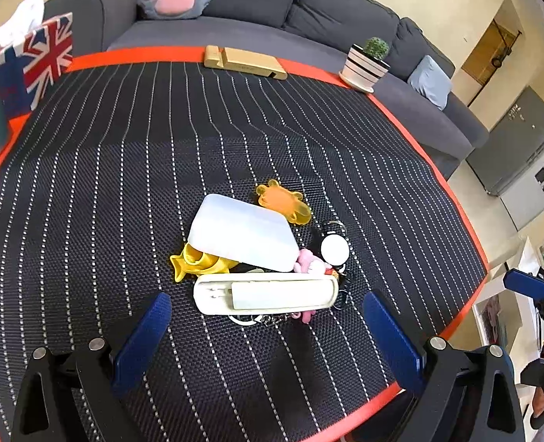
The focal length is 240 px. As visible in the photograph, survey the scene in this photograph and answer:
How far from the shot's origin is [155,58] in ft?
0.870

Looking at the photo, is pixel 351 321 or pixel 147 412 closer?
pixel 147 412

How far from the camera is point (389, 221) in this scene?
0.217 m

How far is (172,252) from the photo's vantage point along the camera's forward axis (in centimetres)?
13.3

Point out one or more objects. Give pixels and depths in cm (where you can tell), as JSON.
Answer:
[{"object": "wooden phone stand", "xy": [243, 63], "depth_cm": 29.0}, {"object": "Union Jack tissue box", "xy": [38, 59]}, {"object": "yellow toy", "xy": [195, 262], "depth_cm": 10.9}, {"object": "orange bear charm", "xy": [283, 200], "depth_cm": 16.7}, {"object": "potted cactus", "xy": [366, 63], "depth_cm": 37.6}, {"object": "black striped mat", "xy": [110, 198], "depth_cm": 13.3}]

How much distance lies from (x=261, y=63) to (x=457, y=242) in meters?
0.390

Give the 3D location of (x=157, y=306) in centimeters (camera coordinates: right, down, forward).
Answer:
(-5.0, 3.7, 9.0)

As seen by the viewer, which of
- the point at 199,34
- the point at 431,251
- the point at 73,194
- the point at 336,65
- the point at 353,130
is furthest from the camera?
the point at 336,65

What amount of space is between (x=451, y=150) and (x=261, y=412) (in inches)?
64.24

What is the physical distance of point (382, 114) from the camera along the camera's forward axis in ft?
1.338

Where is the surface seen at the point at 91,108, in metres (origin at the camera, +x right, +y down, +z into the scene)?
(-0.184, -0.118, 0.172)

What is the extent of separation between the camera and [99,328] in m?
0.093

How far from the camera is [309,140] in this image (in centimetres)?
23.6

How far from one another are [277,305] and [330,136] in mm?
219

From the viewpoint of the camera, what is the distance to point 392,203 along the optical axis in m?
0.239

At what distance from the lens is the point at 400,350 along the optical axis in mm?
70

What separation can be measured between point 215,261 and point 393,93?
972mm

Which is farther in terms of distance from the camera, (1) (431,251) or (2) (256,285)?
(1) (431,251)
